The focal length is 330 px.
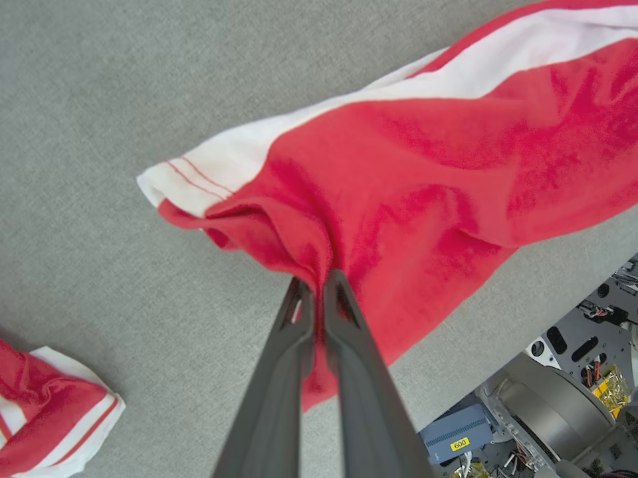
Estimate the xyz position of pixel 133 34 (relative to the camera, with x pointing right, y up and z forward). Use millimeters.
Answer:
(-106, 117, 185)

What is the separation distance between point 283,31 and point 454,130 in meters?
0.114

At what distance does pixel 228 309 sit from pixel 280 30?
0.172 metres

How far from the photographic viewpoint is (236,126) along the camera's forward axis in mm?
195

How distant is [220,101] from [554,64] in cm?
19.7

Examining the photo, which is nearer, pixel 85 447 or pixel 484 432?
pixel 85 447

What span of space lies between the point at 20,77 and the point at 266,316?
0.202 m

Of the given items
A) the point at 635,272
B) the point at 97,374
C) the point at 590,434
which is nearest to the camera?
the point at 97,374

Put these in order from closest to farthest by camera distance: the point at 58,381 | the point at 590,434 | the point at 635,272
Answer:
the point at 58,381
the point at 590,434
the point at 635,272

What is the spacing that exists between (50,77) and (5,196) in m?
0.075

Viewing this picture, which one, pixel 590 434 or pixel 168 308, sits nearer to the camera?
pixel 168 308

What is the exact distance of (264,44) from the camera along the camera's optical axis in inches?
7.58

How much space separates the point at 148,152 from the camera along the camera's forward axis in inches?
7.53

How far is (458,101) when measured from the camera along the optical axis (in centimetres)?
18.2

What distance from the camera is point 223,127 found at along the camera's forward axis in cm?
19.4

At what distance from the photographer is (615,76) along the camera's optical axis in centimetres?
19.4

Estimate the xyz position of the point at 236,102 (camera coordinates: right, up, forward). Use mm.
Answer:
(-49, 80, 194)

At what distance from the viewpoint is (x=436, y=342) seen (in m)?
0.239

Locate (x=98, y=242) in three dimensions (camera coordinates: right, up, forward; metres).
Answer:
(-0.134, -0.002, 0.194)

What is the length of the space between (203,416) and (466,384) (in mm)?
199

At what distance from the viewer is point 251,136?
0.600 feet

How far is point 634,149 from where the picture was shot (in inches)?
7.73

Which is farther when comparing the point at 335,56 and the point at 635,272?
the point at 635,272
